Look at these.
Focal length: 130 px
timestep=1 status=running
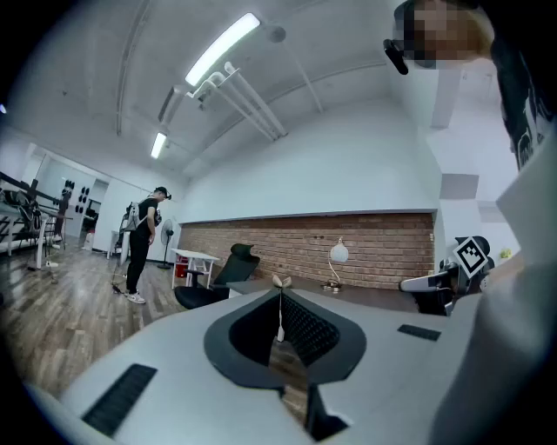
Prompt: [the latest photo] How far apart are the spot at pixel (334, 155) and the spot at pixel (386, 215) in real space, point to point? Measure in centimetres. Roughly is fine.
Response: It comes to 84 centimeters.

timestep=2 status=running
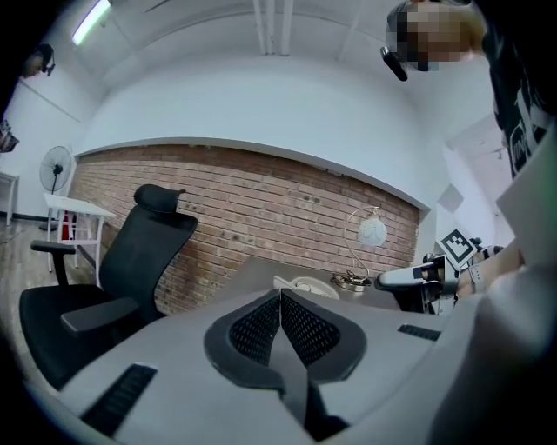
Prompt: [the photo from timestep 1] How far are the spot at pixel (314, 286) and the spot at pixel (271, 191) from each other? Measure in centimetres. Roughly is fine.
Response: Roughly 127 centimeters.

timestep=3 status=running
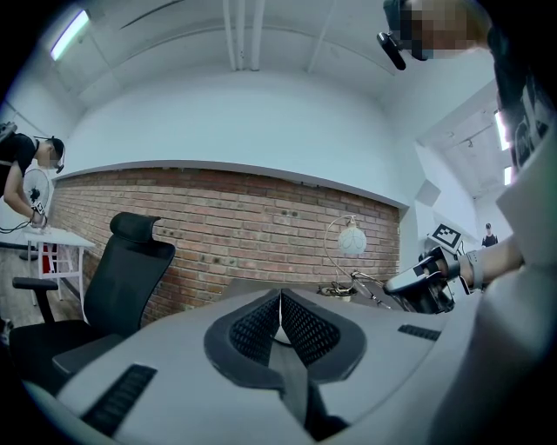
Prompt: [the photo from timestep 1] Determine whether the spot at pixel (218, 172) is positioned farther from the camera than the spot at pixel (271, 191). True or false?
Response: True

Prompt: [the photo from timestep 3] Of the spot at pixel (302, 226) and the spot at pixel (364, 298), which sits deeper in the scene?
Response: That's the spot at pixel (302, 226).

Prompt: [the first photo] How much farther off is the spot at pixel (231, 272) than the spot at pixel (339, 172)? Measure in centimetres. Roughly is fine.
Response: 25 centimeters more distance.

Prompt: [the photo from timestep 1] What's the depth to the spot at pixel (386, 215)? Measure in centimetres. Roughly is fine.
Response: I'd estimate 102 centimeters.

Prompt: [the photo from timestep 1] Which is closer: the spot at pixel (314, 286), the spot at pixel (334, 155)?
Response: The spot at pixel (314, 286) sits closer.

